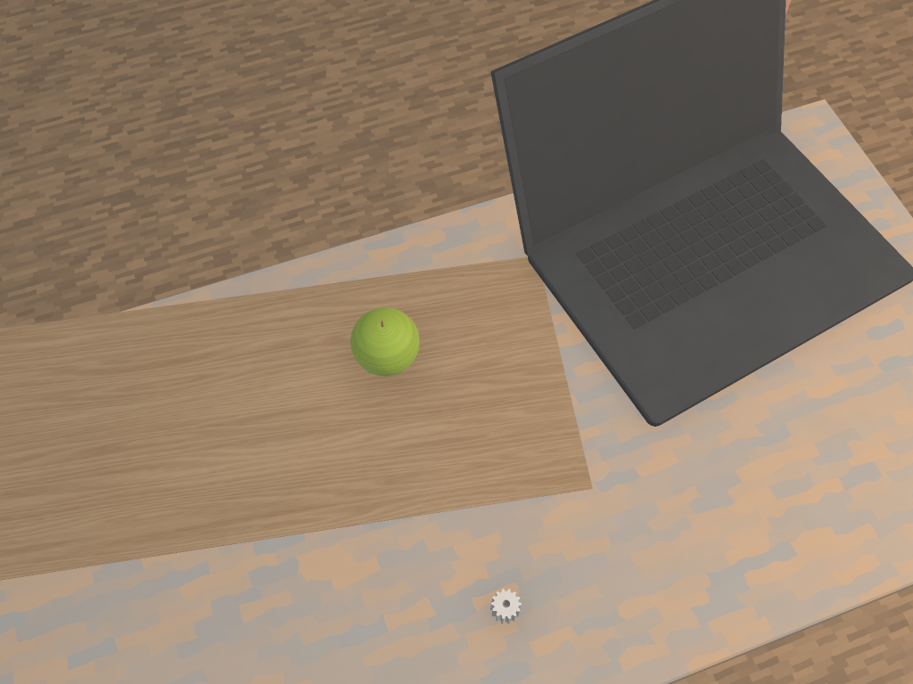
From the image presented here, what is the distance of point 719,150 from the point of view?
3.523 ft

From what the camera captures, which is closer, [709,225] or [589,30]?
[589,30]

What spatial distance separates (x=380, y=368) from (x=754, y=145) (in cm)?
52.9

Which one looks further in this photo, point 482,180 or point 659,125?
point 482,180

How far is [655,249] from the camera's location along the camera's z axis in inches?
40.28

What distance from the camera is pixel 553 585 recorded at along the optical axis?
2.827 ft

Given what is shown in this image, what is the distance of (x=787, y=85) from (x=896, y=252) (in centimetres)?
128.3

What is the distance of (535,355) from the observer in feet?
3.201

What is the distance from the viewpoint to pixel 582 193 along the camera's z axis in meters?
1.011

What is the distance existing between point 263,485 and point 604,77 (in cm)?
53.5

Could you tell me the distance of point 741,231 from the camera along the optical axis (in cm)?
103.5

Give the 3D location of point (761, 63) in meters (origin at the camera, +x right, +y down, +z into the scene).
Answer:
(0.341, -0.311, 1.033)

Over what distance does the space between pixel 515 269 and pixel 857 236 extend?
0.383m

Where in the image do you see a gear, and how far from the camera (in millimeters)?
[507,601], 838 millimeters

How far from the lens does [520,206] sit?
980 mm

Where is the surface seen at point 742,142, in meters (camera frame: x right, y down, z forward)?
(0.335, -0.235, 1.085)

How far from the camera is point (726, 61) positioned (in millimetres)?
1006

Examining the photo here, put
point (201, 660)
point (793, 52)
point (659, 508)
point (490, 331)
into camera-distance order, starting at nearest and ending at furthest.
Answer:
point (201, 660), point (659, 508), point (490, 331), point (793, 52)
